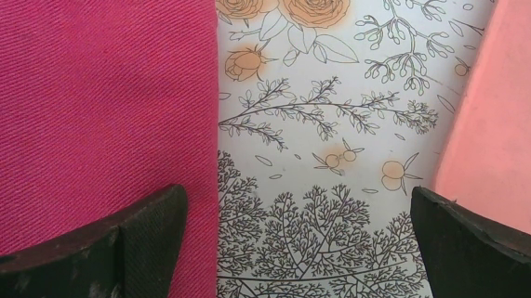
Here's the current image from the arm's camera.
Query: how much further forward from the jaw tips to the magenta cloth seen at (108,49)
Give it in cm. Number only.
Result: 4.5
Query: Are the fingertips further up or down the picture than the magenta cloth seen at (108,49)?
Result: down
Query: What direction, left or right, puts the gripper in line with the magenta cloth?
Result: left
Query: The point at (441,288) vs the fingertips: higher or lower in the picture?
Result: lower
